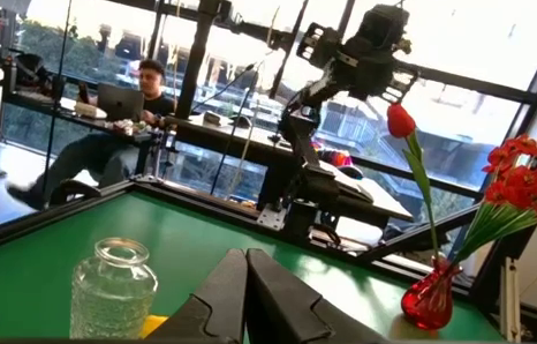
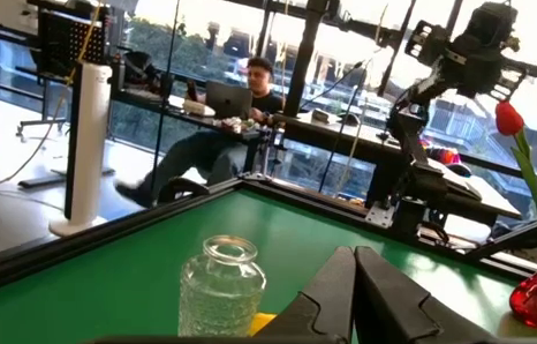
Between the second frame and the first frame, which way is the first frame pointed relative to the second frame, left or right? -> Right
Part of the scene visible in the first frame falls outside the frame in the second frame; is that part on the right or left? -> Right
